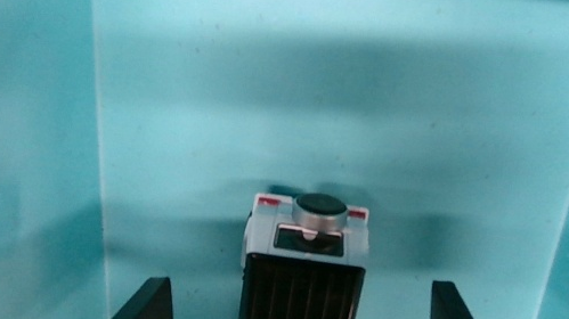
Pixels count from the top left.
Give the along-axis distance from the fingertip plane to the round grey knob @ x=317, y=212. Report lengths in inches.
0.4 in.
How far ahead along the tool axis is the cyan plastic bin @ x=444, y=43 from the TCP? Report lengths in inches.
1.3 in.
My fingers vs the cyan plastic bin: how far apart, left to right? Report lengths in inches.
2.3 in right.
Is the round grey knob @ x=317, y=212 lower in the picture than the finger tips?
No.
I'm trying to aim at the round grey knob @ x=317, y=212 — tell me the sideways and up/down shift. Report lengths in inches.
0.2 in right, then 1.1 in up.
